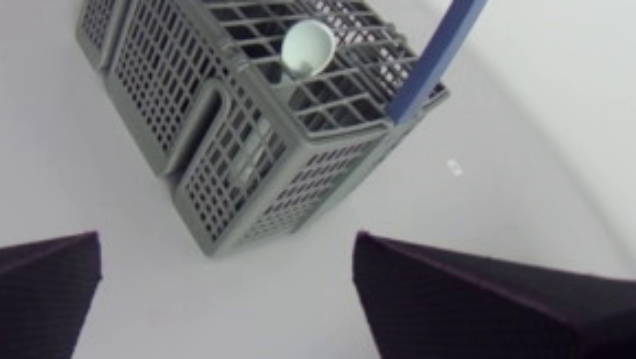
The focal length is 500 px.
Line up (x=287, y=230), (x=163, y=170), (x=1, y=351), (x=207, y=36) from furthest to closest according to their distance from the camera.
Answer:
(x=287, y=230) > (x=163, y=170) > (x=207, y=36) > (x=1, y=351)

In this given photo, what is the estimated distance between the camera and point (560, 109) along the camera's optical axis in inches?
26.60

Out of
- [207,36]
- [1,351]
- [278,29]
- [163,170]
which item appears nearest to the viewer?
[1,351]

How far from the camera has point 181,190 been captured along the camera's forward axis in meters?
0.285

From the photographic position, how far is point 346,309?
0.327 metres

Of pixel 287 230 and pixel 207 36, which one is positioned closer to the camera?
pixel 207 36

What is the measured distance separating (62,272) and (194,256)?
0.204m

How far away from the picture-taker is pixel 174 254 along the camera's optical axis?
28.4 centimetres

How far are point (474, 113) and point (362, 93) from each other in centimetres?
39.9

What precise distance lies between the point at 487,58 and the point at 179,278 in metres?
0.625

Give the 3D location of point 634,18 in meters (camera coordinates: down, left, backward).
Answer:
(-0.197, -0.446, -0.563)

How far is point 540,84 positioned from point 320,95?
1.842 feet

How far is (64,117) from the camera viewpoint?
29.6 cm

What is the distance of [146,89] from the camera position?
0.946 feet

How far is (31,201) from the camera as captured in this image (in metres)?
0.251

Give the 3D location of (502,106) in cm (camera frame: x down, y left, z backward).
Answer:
(-9.6, -26.6, -67.6)

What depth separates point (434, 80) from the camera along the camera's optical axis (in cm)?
24.1

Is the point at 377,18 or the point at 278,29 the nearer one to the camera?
the point at 278,29

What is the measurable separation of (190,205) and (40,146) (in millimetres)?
101

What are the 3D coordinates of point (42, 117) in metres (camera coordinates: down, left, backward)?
(-0.037, 0.176, -0.286)

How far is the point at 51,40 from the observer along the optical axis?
32.6 centimetres

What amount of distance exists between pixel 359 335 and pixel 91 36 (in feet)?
0.923

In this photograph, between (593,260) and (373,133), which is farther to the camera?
(593,260)
